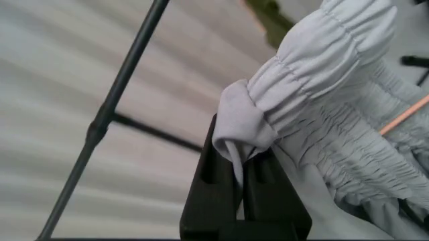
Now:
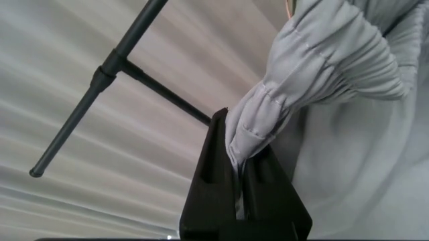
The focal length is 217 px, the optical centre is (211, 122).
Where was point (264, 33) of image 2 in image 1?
[233, 58]
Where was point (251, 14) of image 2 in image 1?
[218, 45]
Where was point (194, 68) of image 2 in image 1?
[178, 103]
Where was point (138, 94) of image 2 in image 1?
[131, 139]
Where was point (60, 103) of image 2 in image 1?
[57, 165]
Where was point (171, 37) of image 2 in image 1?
[151, 80]
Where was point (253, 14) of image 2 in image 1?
[219, 44]
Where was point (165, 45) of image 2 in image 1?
[146, 89]
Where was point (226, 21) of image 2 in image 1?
[197, 55]
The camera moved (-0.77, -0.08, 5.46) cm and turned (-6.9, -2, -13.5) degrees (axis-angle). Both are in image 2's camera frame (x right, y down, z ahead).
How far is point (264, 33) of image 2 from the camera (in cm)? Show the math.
In image 1: (233, 58)
Lens distortion: small
With the camera's turn undone = (233, 58) rotated by (6.9, 2, 13.5) degrees = (260, 37)
Parallax in x = 260 - 264 = -4 px, too small to triangulate
Depth by eye ≈ 107.0 cm
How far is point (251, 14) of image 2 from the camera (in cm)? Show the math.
In image 1: (218, 45)
Lens distortion: small
With the camera's turn undone = (218, 45) rotated by (6.9, 2, 13.5) degrees = (248, 19)
Parallax in y = 19 - 14 = 5 px, too small to triangulate
Depth by eye ≈ 101.2 cm
